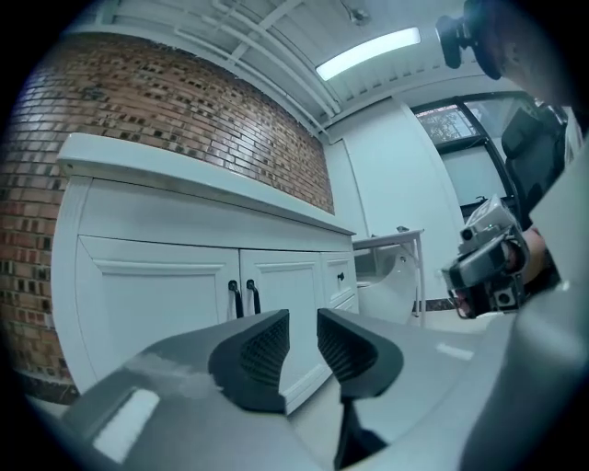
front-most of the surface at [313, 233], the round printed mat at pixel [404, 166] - Not in view
handles pixel - [239, 305]
